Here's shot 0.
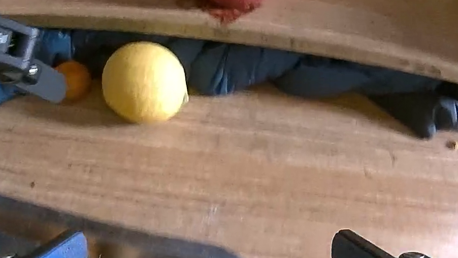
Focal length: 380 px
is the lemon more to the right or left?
left
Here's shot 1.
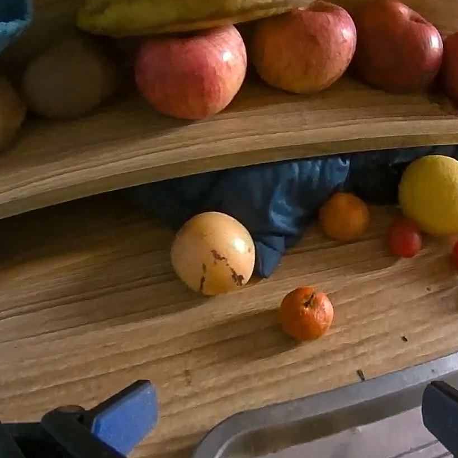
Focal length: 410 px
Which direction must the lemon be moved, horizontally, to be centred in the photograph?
left
